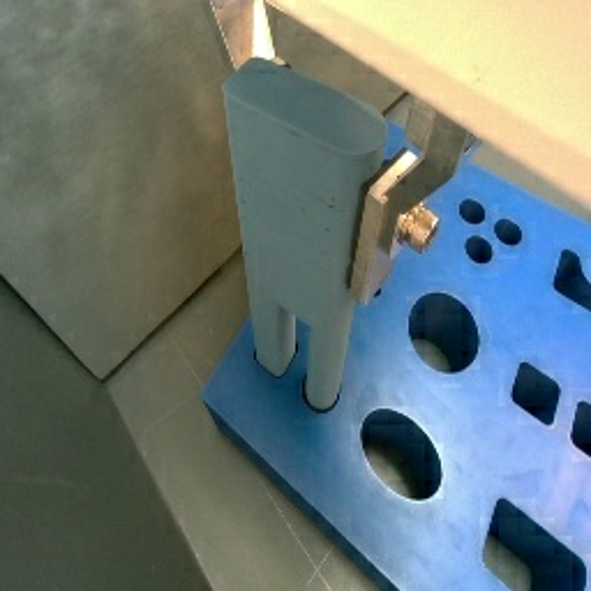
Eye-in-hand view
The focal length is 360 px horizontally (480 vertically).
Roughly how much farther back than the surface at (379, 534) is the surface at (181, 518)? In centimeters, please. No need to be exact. Around 5 cm deeper.
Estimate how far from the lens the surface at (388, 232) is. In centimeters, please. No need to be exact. Its depth is about 11 cm.
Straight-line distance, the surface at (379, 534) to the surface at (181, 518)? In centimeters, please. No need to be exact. Roughly 13 cm.
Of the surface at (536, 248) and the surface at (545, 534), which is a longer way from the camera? Probably the surface at (536, 248).
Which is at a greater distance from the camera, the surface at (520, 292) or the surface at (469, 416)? Farther: the surface at (520, 292)
